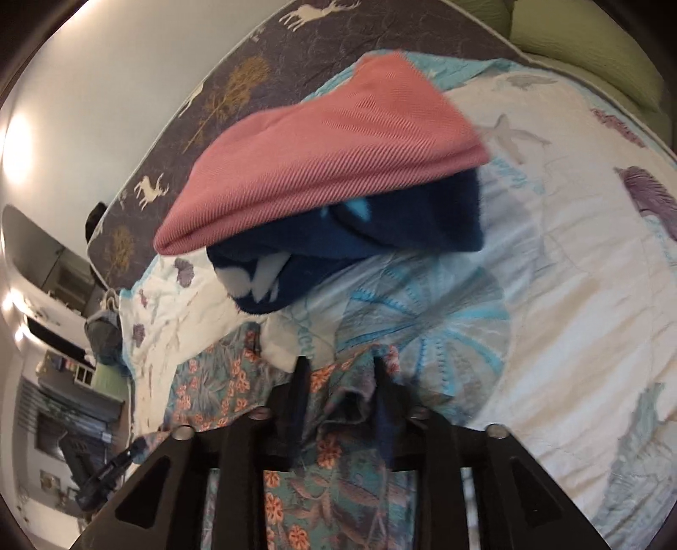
Do you have the floral garment in sight?
=> yes
Can you see a folded navy star-print garment?
=> yes
Where in the image do you see the folded pink garment, and how far from the camera (in cm)?
=> (329, 143), 11.0 cm
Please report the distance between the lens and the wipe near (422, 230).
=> I can't tell, because I don't see any wipe.
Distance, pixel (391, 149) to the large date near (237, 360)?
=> I'd need a view that shows the large date, and this one doesn't.
